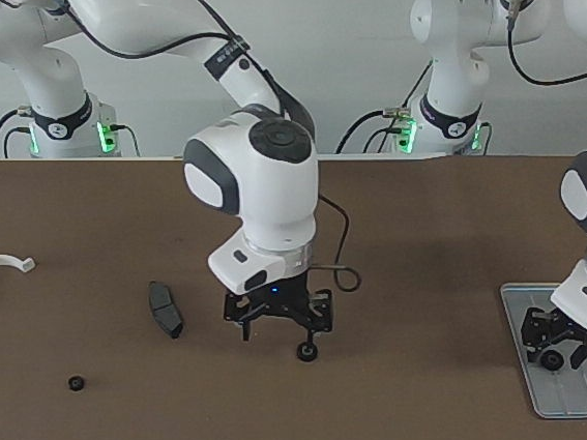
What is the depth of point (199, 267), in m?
1.085
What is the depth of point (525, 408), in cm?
94.2
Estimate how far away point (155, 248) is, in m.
1.108
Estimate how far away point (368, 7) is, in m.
1.686
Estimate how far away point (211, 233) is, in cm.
113.6
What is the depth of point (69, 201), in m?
1.172
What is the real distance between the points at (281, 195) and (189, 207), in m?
0.516
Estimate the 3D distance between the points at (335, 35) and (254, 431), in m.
1.243
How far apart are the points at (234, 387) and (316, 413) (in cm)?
12.8
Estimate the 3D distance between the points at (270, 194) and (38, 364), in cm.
50.5
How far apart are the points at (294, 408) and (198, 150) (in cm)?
41.7
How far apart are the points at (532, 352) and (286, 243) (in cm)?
44.7
